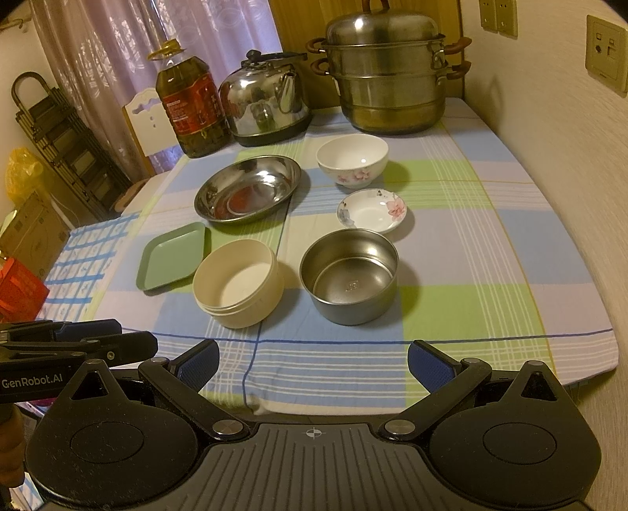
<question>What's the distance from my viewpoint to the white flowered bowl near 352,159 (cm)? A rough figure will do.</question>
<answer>50</answer>
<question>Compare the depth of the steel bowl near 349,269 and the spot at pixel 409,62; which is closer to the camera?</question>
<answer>steel bowl near 349,269</answer>
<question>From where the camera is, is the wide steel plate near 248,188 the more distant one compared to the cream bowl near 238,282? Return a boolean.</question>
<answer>True</answer>
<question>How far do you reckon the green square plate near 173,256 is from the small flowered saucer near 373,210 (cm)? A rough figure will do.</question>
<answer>36</answer>
